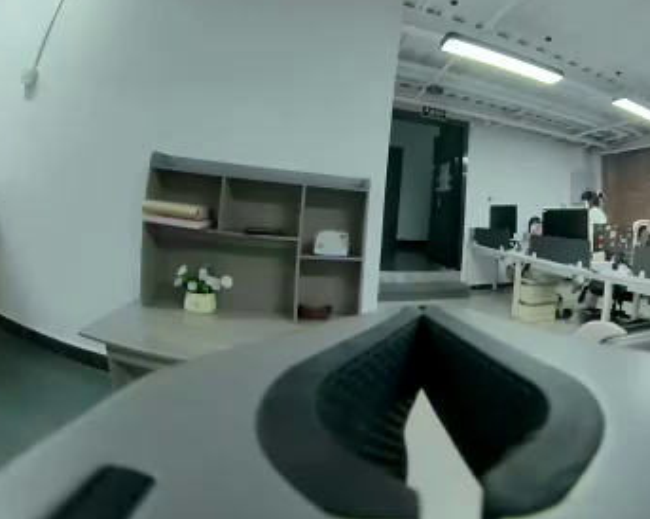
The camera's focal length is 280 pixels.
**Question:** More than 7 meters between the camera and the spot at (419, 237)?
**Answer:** no

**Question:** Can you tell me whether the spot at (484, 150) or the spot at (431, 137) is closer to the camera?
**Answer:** spot at (484, 150)

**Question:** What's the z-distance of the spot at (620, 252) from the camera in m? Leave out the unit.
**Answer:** 1.60

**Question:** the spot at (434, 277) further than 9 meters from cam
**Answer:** no

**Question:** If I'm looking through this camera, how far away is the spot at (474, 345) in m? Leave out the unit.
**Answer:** 0.08

